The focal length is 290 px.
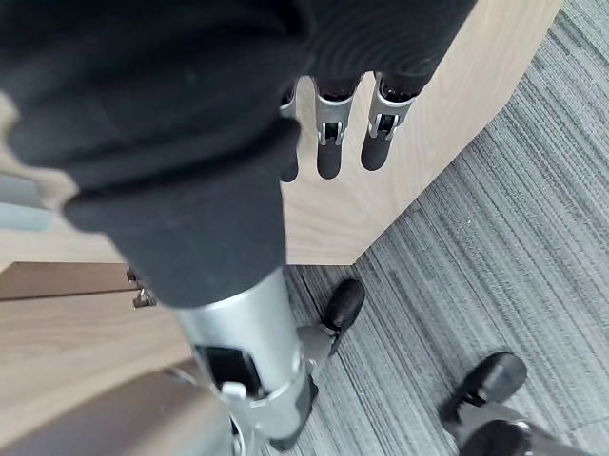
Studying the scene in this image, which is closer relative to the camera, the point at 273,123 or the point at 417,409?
the point at 273,123

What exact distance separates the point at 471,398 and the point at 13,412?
2.439 feet

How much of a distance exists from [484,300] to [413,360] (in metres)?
0.186

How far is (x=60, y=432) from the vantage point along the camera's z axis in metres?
0.128

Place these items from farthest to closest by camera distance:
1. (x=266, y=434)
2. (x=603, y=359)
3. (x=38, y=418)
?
(x=603, y=359), (x=38, y=418), (x=266, y=434)

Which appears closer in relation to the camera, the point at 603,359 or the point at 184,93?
the point at 184,93

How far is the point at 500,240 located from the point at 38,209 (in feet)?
2.218

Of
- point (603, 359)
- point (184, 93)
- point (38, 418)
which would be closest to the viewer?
point (184, 93)

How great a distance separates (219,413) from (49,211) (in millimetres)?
145

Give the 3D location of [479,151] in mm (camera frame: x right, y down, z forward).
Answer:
(376, -182, 594)

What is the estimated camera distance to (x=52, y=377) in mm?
453

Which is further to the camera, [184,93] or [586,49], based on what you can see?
[586,49]

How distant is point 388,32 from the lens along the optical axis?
0.207ft

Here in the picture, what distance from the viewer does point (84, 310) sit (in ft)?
1.734

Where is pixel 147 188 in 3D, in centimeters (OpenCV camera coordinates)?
(-3.5, -1.2, 6.6)

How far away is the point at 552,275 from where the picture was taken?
1.730ft

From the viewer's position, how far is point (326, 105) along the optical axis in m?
0.130

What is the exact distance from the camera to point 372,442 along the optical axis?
2.025 ft

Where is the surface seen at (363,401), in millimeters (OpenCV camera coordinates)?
(147, 356, 632)

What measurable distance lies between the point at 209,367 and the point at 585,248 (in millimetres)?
697

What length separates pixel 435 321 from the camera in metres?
0.593

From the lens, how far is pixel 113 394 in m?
0.152

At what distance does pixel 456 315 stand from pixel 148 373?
22.92 inches
